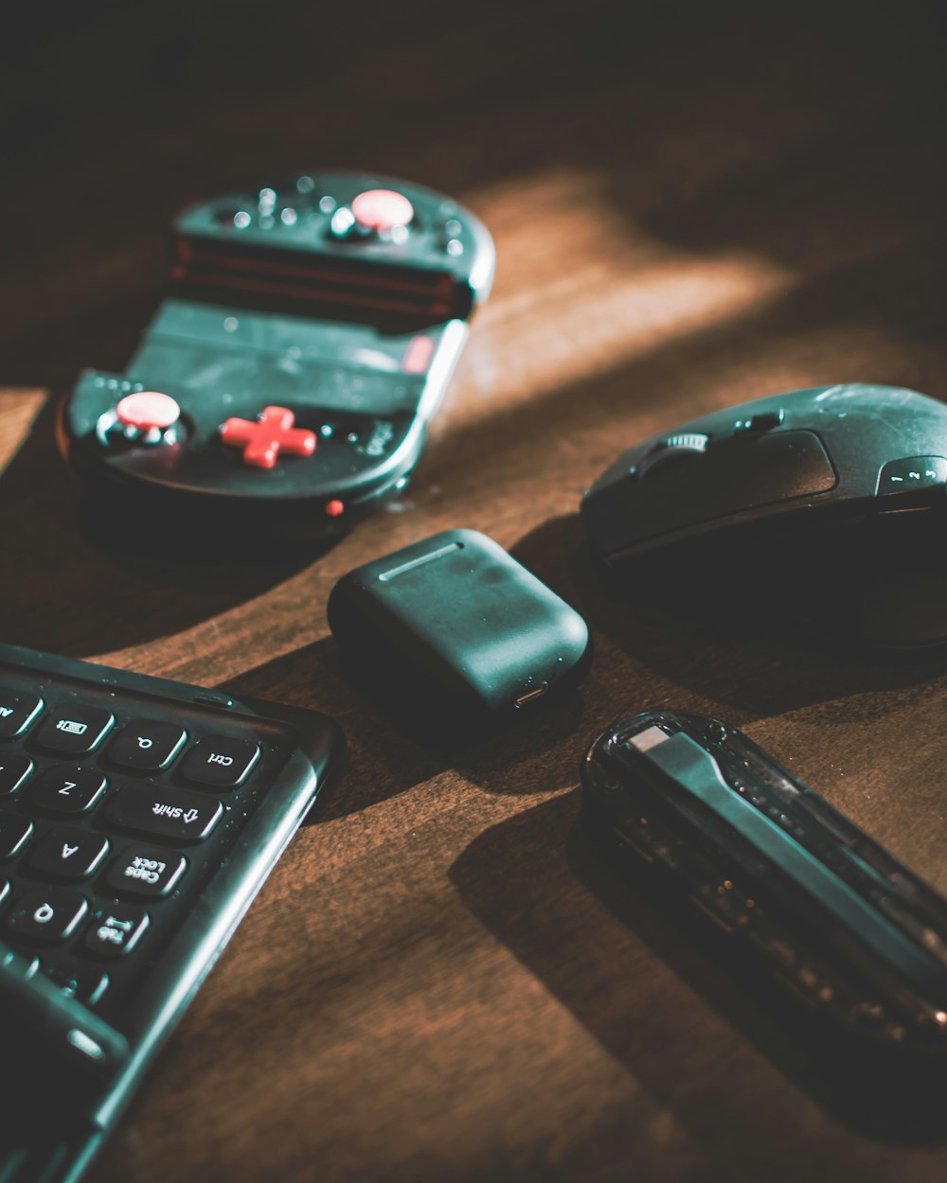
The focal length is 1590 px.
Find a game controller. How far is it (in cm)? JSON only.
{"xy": [287, 358], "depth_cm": 41.9}
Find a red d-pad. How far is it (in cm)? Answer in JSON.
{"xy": [268, 436], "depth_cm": 38.4}
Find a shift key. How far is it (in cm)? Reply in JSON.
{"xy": [164, 813], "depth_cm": 32.0}
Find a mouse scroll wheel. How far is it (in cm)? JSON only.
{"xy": [673, 450], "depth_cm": 36.9}
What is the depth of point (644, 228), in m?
0.51
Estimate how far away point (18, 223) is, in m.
0.52
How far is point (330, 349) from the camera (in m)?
0.43
